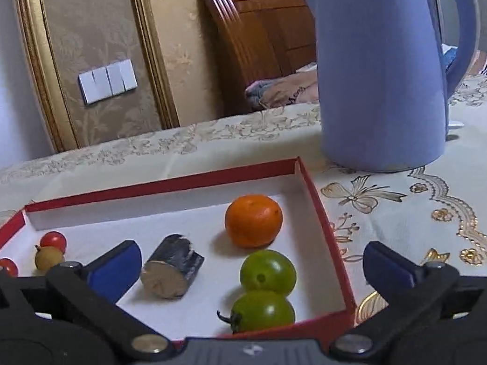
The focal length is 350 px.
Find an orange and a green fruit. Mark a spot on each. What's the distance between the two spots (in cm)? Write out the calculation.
Orange: pixel (252, 216), depth ≈ 25.5 cm
Green fruit: pixel (265, 271), depth ≈ 19.8 cm
Offset in the image plane ≈ 2.5 cm
Depth offset = 25.5 − 19.8 = 5.7 cm
Distance = √(offset in the image plane² + depth offset²) = √(2.5² + 5.7²) = 6.2 cm
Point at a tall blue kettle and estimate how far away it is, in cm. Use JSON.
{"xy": [387, 87], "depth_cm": 31.9}
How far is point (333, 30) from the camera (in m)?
0.330
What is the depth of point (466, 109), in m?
0.453
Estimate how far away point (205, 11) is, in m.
1.214
